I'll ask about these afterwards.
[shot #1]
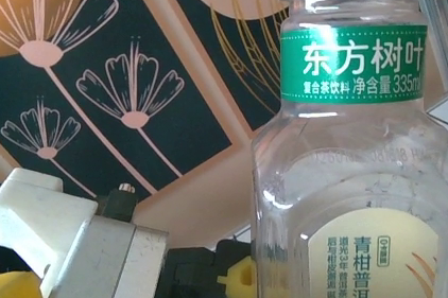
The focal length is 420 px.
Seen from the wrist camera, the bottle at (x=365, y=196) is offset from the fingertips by 2.9 cm to the right.
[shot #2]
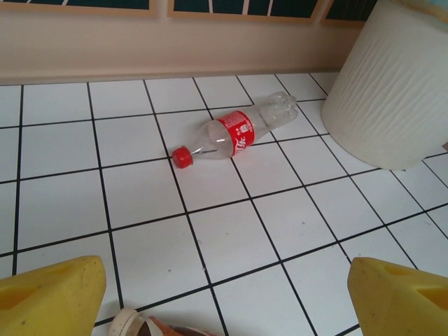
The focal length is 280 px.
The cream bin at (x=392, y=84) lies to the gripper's right.
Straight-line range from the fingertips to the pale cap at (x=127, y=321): 22.4 cm.
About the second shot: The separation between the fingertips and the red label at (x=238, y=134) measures 34.1 cm.
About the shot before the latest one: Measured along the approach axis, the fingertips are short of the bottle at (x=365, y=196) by 1.7 cm.
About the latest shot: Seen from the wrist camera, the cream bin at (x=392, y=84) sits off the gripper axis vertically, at 0.4 cm up.
